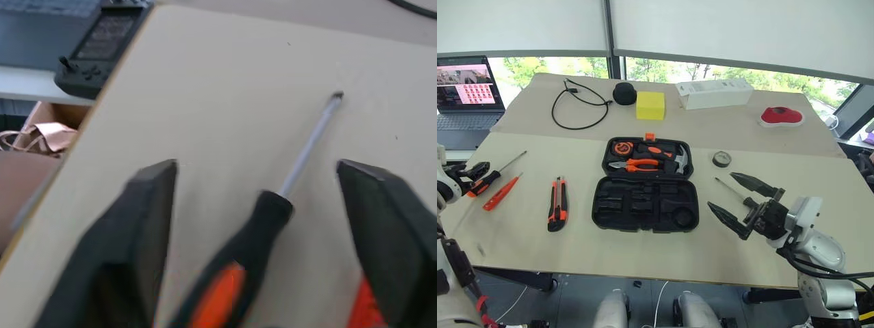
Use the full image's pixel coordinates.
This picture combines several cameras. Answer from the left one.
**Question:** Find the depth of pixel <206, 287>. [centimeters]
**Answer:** 11.2 centimeters

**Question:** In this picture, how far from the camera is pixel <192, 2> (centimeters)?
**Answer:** 24.3 centimeters

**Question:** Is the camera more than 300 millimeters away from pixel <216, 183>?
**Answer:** nope

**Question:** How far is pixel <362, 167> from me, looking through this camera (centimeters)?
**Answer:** 9.2 centimeters

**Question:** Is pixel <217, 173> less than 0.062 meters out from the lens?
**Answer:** nope

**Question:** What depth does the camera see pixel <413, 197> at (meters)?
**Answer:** 0.071 meters

